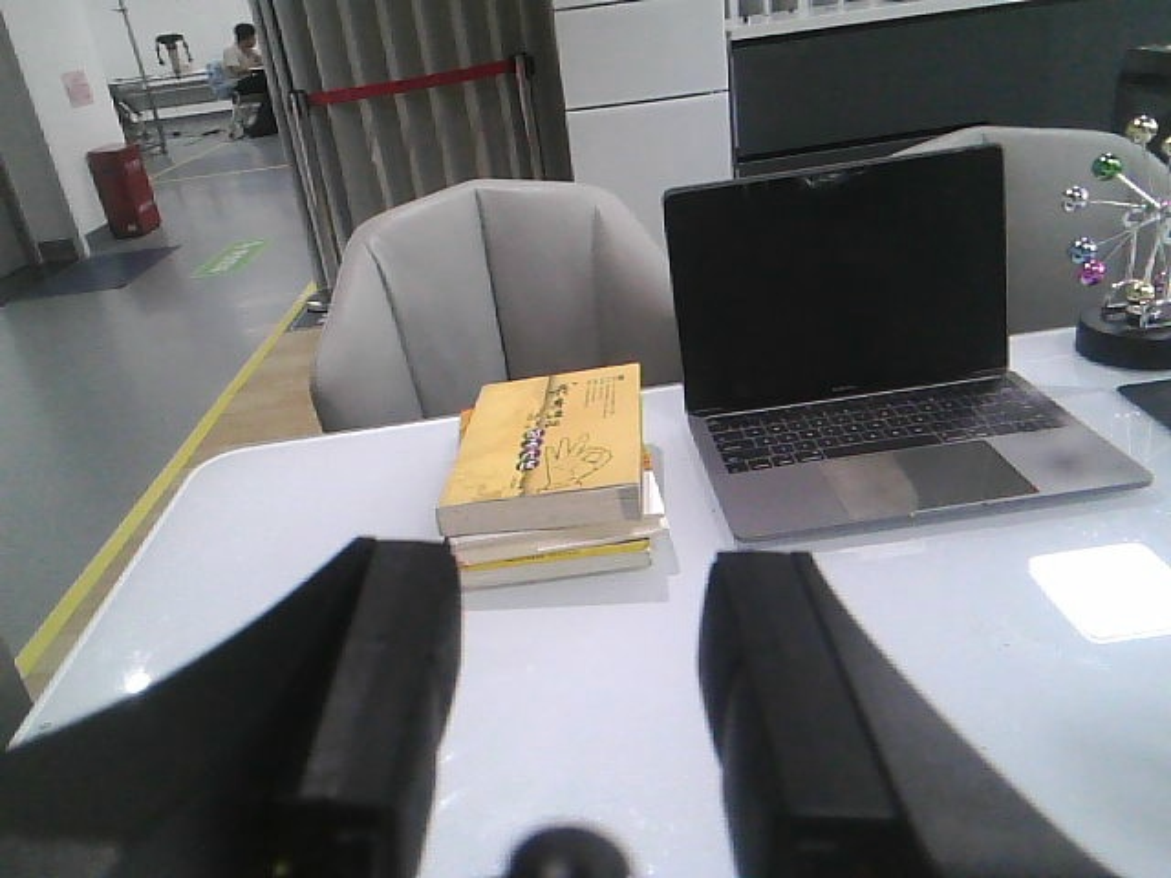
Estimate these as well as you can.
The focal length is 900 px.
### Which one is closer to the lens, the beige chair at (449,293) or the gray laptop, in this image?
the gray laptop

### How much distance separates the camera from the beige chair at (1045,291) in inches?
41.4 inches

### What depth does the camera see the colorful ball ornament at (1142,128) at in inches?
30.6 inches

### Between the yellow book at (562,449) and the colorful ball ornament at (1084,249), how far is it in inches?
20.0 inches

